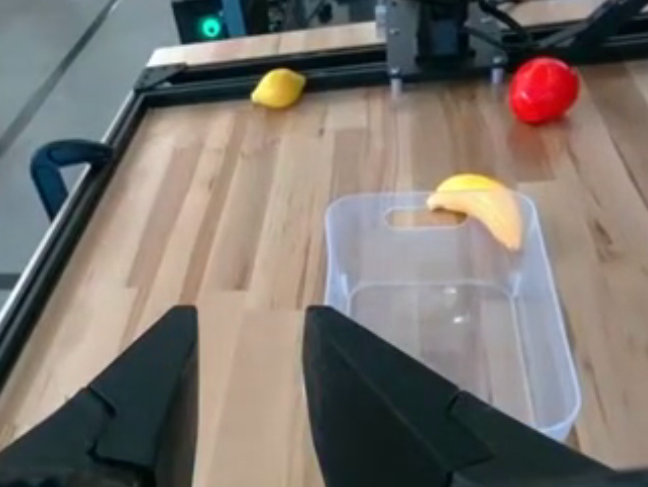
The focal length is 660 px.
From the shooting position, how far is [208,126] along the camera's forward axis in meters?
0.786

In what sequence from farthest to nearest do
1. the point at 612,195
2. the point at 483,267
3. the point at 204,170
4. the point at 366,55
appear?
the point at 366,55
the point at 204,170
the point at 612,195
the point at 483,267

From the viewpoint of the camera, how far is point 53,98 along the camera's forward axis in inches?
122.68

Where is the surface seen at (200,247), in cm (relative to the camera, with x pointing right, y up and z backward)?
(-11.8, -0.4, -61.4)

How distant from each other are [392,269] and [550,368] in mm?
148

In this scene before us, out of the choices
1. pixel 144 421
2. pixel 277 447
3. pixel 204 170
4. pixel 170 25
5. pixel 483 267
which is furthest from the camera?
pixel 170 25

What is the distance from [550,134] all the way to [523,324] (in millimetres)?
253

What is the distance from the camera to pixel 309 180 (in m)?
0.675

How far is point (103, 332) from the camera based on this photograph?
1.781 feet

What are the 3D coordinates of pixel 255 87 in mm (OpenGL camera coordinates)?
(-88, 196, -818)

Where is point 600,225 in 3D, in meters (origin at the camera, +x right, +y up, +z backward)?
(0.218, 0.015, -0.574)

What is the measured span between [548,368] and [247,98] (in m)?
0.512

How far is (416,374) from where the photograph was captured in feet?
0.275

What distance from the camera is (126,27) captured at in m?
3.704

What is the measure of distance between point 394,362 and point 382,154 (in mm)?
617

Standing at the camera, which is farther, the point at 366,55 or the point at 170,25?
the point at 170,25

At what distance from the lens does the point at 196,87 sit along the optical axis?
0.841m

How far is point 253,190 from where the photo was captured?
67.4 cm

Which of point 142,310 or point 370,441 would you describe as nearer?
point 370,441

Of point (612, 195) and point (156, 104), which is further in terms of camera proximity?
point (156, 104)

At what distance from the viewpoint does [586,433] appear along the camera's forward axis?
43.4 cm

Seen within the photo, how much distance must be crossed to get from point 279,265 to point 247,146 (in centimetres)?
21.2

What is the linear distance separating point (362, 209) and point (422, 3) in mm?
339
